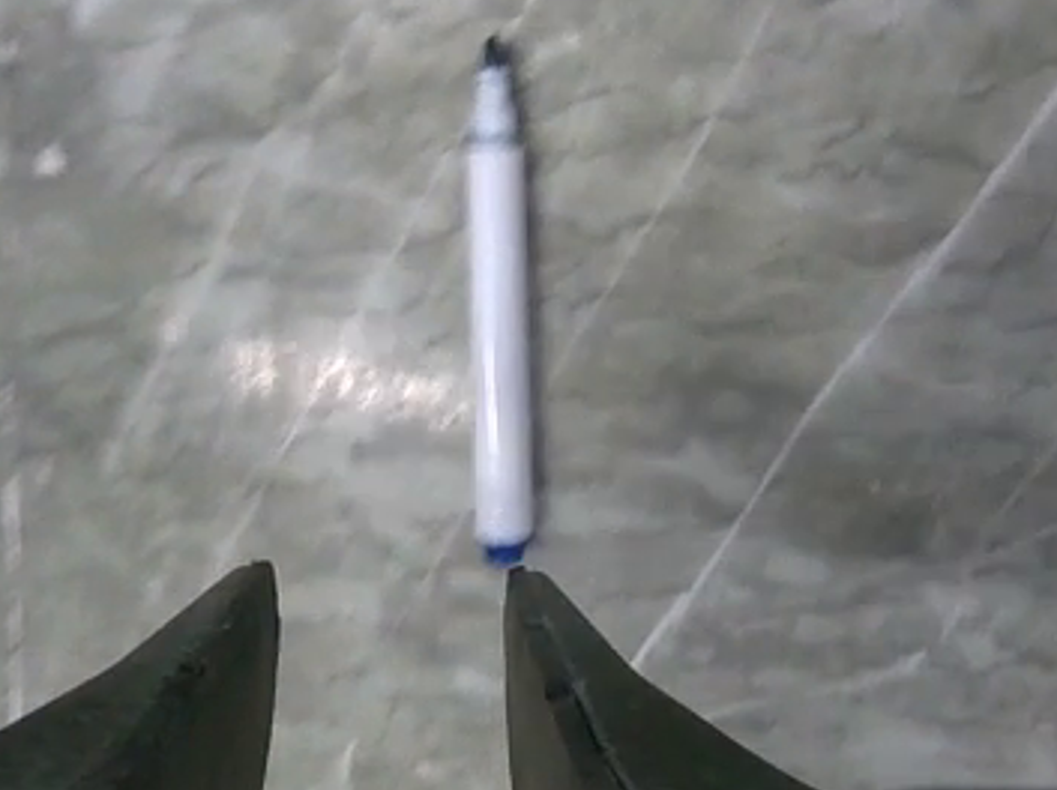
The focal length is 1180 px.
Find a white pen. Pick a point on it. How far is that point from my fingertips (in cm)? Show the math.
Where the fingertips would meet: pixel (384, 601), depth ≈ 14.9 cm
White pen: pixel (495, 184), depth ≈ 19.0 cm
Ahead = object depth - fingertip depth = 19.0 - 14.9 = 4.1 cm
Right of the fingertips ≈ 1.6 cm
Down from the fingertips ≈ -6.2 cm
Straight-line distance = sqrt(ahead^2 + right^2 + down^2) = sqrt(4.1^2 + 1.6^2 + (-6.2)^2) = 7.6 cm
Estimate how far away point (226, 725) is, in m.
0.12
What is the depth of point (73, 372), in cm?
22.7
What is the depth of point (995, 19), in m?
0.17
